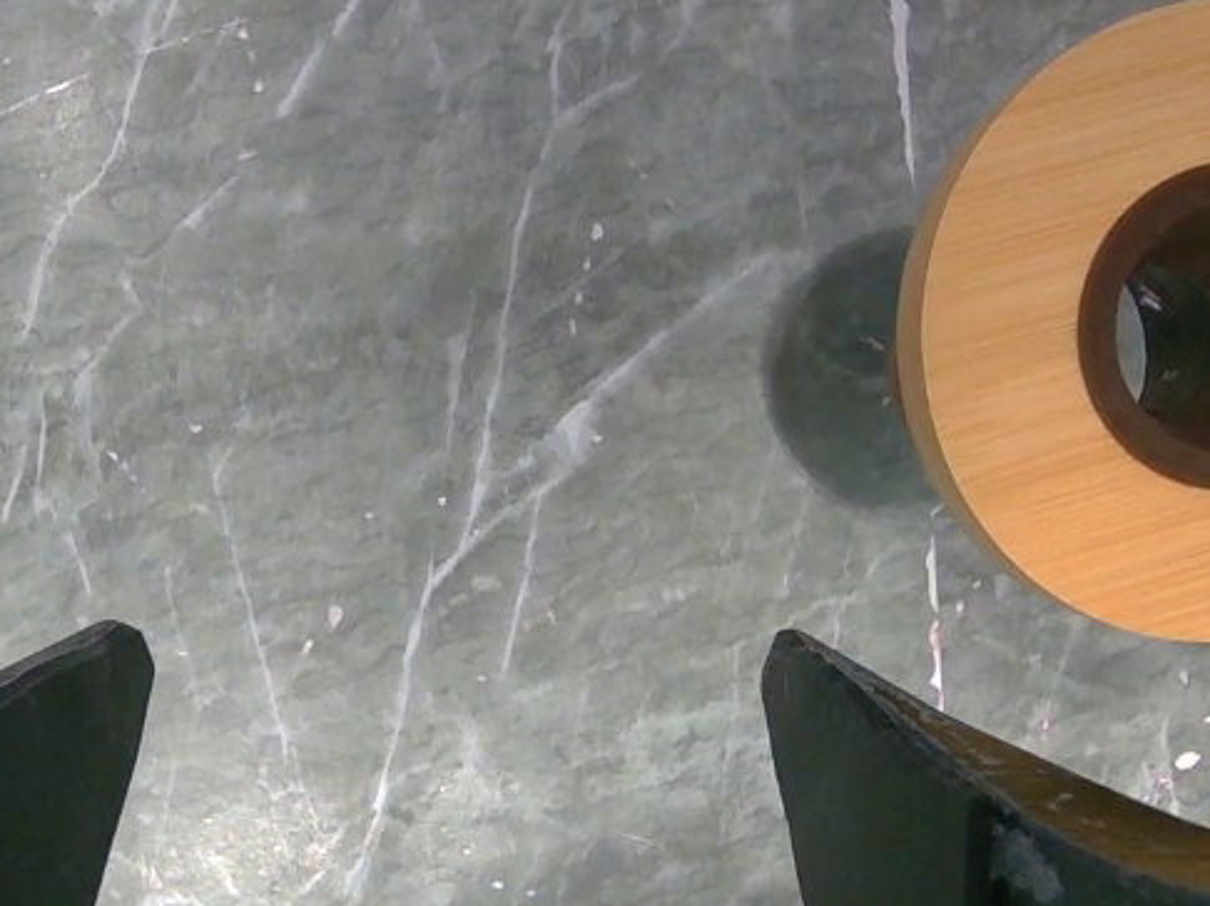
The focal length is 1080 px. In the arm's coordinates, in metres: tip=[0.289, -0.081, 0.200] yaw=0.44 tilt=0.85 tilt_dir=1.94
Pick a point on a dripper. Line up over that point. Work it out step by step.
Dripper: at (1009, 339)
Where the gripper would land: (430, 551)
Gap right in the picture ≈ 0.104 m
Gap up in the picture ≈ 0.049 m
Picture right, in the arm's axes = (cos(yaw), sin(yaw)) = (cos(0.44), sin(0.44)) = (0.905, 0.426)
Picture up, in the arm's axes = (-sin(yaw), cos(yaw)) = (-0.426, 0.905)
Move = gap right × picture right + gap up × picture up = 0.104 × (0.905, 0.426) + 0.049 × (-0.426, 0.905) = (0.073, 0.089) m
New position = tip + move = (0.289, -0.081) + (0.073, 0.089) = (0.362, 0.008) m
Distance to move = √(0.073² + 0.089²) = 0.115 m
Lined up before the move (within 0.02 m)? 0.115 ≥ 0.02, so no
